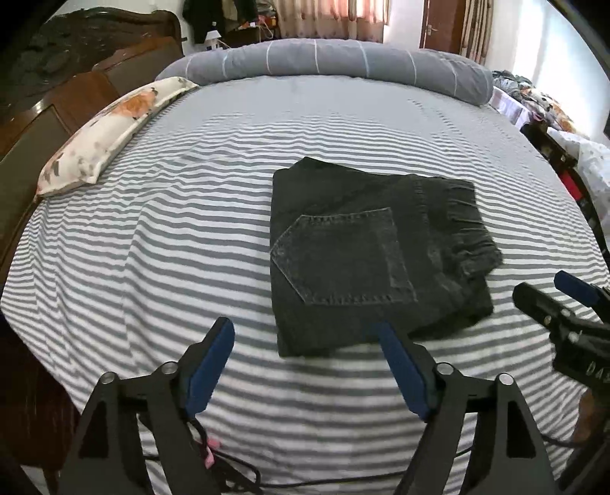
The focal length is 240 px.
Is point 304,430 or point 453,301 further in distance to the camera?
point 453,301

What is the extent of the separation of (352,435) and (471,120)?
891 mm

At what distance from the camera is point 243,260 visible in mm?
250

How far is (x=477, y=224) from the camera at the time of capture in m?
0.228

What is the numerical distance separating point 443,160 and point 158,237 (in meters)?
0.498

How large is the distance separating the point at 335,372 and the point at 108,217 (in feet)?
1.376

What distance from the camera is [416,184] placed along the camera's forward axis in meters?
0.260

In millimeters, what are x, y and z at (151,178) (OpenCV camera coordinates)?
(-281, -146, 343)

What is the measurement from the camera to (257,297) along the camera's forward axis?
22.8 centimetres

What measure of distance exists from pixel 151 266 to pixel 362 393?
272 mm

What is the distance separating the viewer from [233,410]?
169 millimetres

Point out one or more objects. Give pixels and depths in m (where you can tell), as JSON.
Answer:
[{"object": "long grey bolster", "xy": [336, 61], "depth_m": 0.661}, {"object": "bed", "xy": [191, 236], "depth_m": 0.268}, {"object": "floral pillow", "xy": [111, 130]}]

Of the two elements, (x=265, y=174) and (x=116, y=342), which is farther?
(x=265, y=174)

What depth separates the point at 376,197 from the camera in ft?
0.892

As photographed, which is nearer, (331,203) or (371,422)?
(371,422)

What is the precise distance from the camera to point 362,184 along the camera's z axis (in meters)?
0.284

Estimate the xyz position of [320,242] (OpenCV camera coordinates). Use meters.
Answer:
(0.015, -0.015, 0.238)

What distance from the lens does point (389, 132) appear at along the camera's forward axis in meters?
0.415
